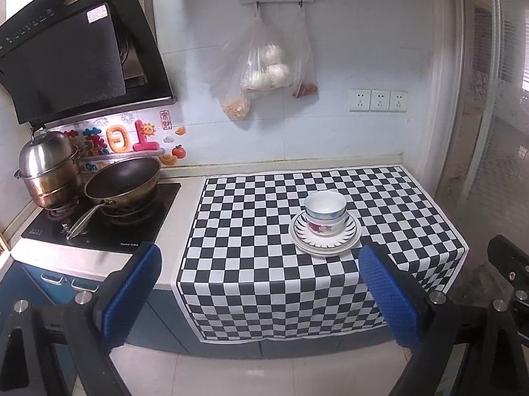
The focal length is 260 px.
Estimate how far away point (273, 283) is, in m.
0.590
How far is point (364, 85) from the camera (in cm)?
89.7
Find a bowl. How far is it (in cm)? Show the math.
Location: (324, 204)
Endpoints: (304, 205), (346, 205)
Span in pixels = 346 - 304 = 42 px
True span ≈ 11.4 cm
Distance from the camera = focal length · true span / span in pixels = 260 · 11.4 / 42 = 70.6 cm
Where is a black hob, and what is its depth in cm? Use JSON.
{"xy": [108, 233], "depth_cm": 76.3}
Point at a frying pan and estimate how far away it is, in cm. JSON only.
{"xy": [124, 183], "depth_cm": 88.3}
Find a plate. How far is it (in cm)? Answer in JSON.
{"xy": [324, 247], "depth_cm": 64.2}
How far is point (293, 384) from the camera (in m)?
0.870
